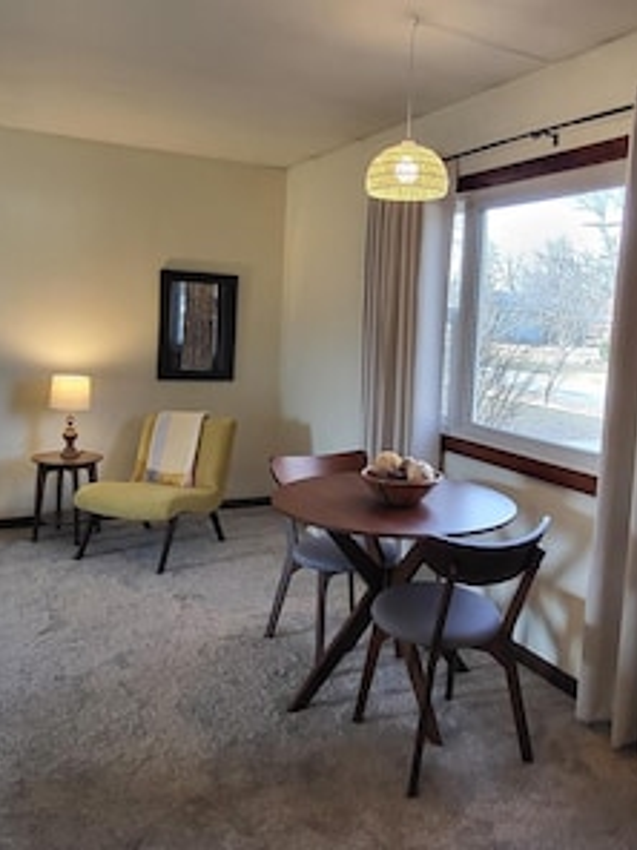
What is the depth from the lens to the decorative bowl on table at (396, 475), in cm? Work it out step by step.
Edges: (361, 476), (440, 476)
True size parallel to the image plane ~ 26.4 cm
Size in pixels = 440 - 361 = 79 px
Focal length ~ 800 px
Depth = focal length * true size / size in pixels = 800 * 26.4 / 79 = 267.3 cm
